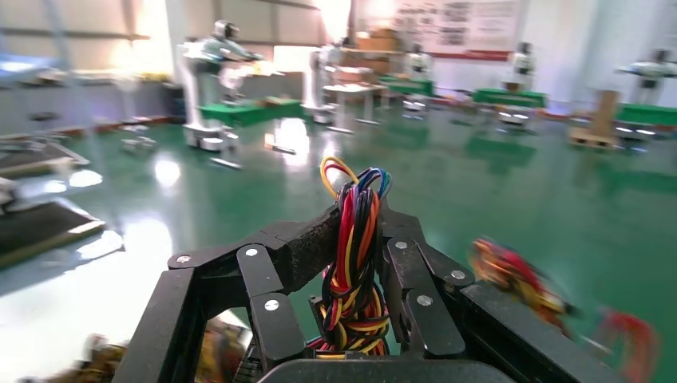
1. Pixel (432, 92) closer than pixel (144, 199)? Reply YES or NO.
NO
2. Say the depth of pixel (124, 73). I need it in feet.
~14.4 ft
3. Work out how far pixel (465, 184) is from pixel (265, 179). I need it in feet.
~6.2 ft
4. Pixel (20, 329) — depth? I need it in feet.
~2.8 ft
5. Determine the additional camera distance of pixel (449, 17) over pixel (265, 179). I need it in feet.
~7.8 ft
